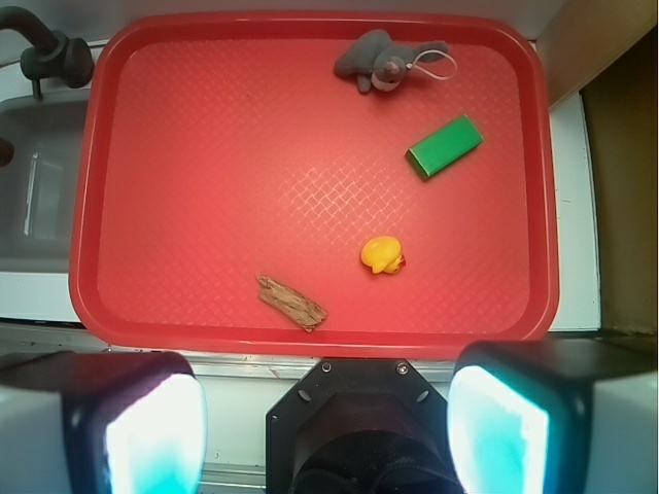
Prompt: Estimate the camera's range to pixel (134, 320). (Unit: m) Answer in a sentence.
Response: Measured from the camera, pixel (134, 320) is 0.278 meters away.

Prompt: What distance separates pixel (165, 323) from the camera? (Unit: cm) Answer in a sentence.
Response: Pixel (165, 323) is at a depth of 27.8 centimeters.

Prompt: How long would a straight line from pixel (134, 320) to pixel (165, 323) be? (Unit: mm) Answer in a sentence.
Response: The 3D distance between pixel (134, 320) and pixel (165, 323) comes to 27 millimeters.

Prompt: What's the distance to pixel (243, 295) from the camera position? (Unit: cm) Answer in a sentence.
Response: Relative to the camera, pixel (243, 295) sits at a depth of 28.0 centimeters.

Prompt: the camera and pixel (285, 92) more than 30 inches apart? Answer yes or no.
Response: No

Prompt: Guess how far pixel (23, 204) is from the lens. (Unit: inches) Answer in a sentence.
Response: Relative to the camera, pixel (23, 204) sits at a depth of 11.5 inches.

